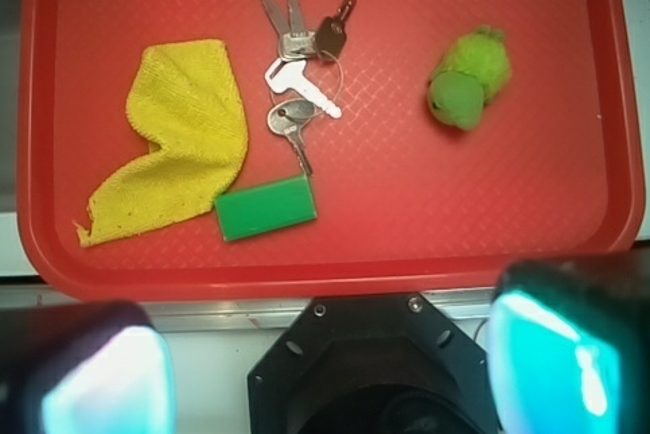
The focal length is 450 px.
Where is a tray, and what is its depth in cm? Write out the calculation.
Location: (329, 274)
Edges: (20, 84), (629, 62)
Apparent span = sqrt((629 - 20)^2 + (84 - 62)^2) = 609 px
Actual span ≈ 44.4 cm
Distance = focal length * actual span / apparent span = 450 * 44.4 / 609 = 32.8 cm
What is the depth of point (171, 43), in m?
0.32
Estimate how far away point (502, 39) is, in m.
0.32
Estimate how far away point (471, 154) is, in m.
0.32
